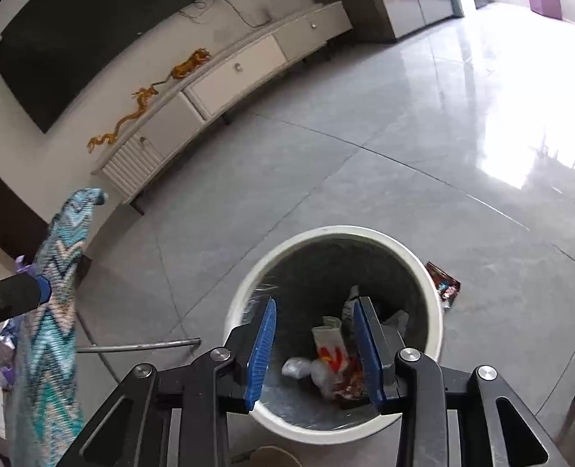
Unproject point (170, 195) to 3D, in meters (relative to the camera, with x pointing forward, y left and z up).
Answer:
(1.273, 0.613, 0.195)

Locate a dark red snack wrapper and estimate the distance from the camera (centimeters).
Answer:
(444, 283), 43.9 centimeters

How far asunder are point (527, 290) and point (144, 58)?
74.21 inches

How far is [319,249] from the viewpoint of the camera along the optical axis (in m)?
0.333

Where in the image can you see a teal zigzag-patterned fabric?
(60,310)

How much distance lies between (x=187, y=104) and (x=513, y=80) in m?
1.551

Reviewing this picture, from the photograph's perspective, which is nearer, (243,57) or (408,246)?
(408,246)

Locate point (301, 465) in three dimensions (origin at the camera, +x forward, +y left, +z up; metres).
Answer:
(0.358, -0.012, -0.441)

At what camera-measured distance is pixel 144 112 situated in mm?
1171

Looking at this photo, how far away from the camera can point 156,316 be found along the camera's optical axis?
799 mm

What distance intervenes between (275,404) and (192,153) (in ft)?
4.774

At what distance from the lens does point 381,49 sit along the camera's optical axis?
4.092 ft

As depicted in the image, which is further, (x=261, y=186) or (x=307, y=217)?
(x=261, y=186)

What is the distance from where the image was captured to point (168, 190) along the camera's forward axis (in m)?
1.333

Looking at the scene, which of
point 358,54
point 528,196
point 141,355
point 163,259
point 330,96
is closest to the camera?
point 528,196

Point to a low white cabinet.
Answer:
(240, 71)

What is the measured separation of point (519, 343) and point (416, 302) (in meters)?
0.300

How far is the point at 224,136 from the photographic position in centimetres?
136.6

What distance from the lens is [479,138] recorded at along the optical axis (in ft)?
1.919

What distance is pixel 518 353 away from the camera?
0.954 feet
